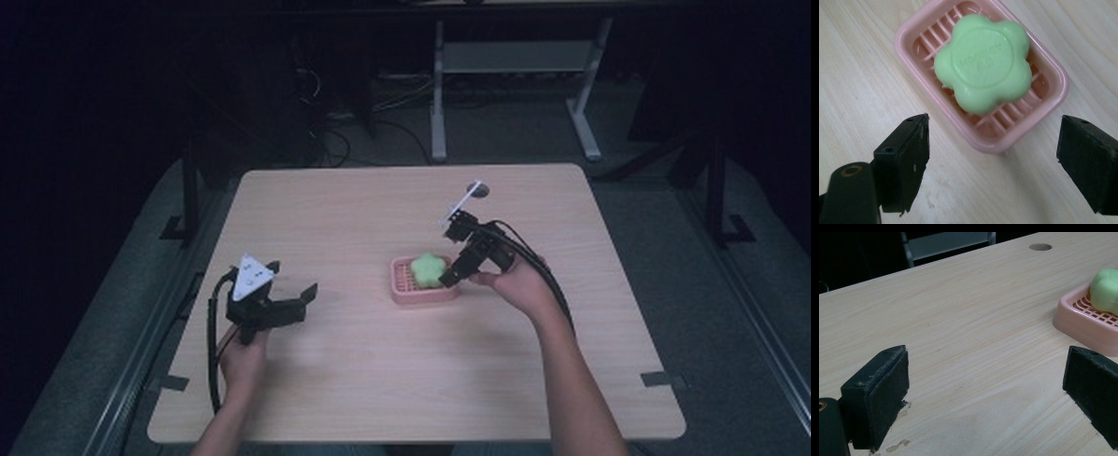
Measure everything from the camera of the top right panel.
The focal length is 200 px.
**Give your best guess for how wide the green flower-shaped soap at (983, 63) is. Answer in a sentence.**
To fit around the green flower-shaped soap at (983, 63), the fingers should spread 2.4 in.

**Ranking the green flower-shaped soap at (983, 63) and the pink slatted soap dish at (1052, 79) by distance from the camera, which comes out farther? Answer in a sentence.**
Of the two, the green flower-shaped soap at (983, 63) and the pink slatted soap dish at (1052, 79), the farther is the pink slatted soap dish.

